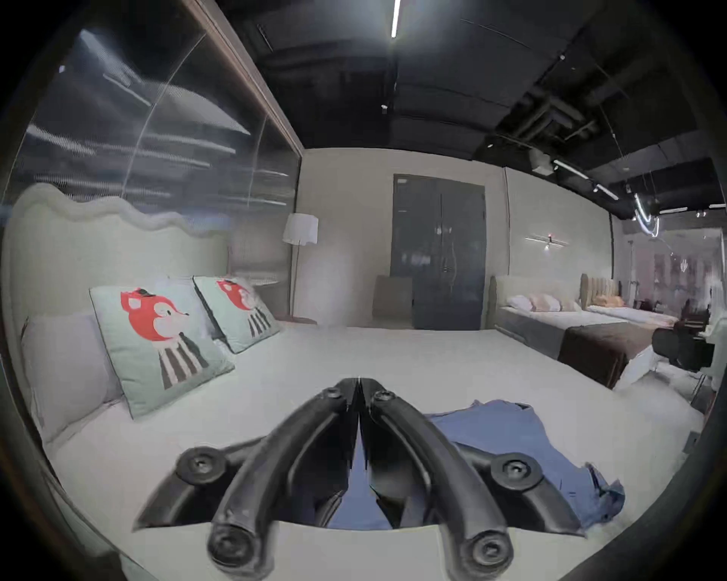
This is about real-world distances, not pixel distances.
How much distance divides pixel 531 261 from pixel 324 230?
3285 mm

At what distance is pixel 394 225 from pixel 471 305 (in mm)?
1640

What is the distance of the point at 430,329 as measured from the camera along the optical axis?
298.7 centimetres

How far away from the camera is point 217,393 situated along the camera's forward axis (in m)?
0.48

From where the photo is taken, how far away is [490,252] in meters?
2.87

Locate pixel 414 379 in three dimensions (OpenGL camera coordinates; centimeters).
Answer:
(17.5, -31.1, -69.5)

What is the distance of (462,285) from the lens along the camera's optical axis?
2.93 m

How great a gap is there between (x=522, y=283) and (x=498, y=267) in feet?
1.51

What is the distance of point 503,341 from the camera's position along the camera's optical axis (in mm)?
1091

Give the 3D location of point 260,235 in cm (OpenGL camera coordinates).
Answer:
(-105.3, 55.3, -199.3)

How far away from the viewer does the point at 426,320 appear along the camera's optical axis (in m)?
2.97

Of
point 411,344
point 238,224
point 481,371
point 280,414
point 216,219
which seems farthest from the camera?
point 238,224

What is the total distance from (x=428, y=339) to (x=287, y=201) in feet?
8.11

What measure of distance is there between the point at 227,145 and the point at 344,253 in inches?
77.00

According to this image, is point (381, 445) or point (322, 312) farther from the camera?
point (322, 312)

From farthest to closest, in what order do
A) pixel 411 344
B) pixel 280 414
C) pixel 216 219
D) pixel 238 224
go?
pixel 238 224 > pixel 216 219 > pixel 411 344 > pixel 280 414

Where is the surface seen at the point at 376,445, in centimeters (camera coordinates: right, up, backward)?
(0.6, -6.9, -7.9)

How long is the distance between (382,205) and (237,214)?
1.93 metres

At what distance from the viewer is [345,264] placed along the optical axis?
2.88 meters

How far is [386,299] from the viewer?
2057mm

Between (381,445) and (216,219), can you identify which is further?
(216,219)

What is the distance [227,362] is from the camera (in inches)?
24.79

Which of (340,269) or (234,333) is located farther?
(340,269)
